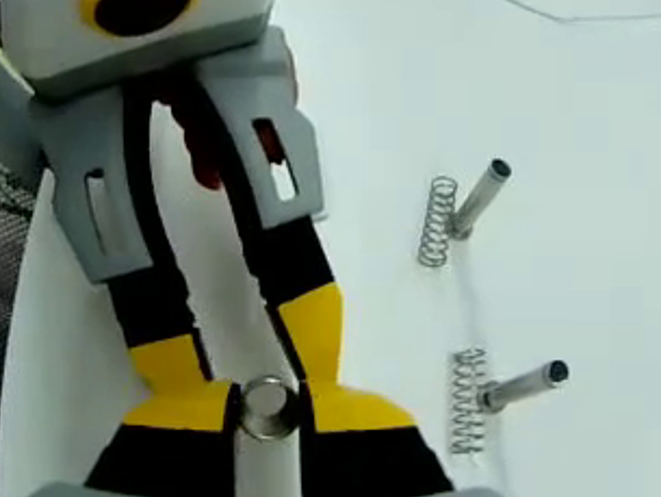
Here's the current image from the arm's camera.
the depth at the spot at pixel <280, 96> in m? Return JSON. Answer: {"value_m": 0.135}
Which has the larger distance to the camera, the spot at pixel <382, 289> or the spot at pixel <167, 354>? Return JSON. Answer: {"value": "spot at pixel <382, 289>"}
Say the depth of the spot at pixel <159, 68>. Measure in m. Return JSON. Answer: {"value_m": 0.121}
